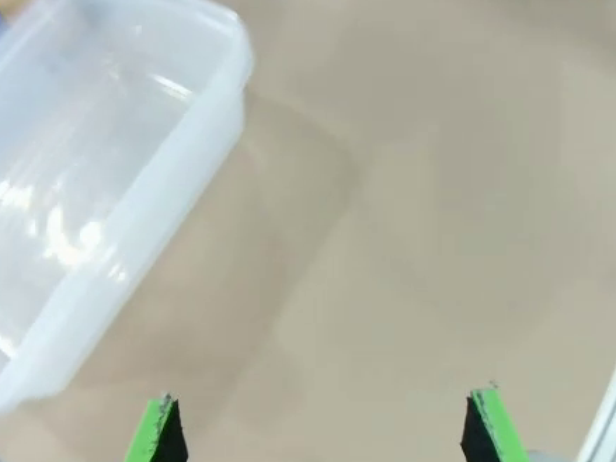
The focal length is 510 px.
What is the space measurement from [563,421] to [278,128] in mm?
341

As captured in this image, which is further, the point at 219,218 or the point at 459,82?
the point at 459,82

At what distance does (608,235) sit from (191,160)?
1.154ft

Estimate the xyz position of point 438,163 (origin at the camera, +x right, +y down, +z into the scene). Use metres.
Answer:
(0.110, -0.058, 0.420)

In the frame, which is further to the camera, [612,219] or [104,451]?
[612,219]

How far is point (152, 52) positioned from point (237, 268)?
21.0 centimetres

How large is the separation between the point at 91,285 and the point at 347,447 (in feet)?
0.694

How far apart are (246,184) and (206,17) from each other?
142 mm

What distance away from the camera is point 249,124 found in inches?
17.30

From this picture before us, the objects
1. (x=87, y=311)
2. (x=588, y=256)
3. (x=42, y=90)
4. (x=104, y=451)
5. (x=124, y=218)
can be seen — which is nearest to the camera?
(x=124, y=218)

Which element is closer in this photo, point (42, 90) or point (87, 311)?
point (87, 311)

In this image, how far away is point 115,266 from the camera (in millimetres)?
324

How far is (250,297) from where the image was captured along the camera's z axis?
38.8 centimetres

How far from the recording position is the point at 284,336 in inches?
14.84

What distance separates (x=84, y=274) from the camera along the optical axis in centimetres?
28.6

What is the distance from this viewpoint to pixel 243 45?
13.04 inches

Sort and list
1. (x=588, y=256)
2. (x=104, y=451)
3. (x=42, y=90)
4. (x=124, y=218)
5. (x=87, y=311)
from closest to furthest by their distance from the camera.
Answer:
(x=124, y=218) → (x=87, y=311) → (x=104, y=451) → (x=588, y=256) → (x=42, y=90)

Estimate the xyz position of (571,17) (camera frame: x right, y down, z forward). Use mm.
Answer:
(288, -241, 476)

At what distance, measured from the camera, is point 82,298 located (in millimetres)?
294

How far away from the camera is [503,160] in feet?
1.376

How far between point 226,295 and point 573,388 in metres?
0.286

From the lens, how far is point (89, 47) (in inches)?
16.84

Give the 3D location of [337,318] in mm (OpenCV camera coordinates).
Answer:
(22, 66, 380)
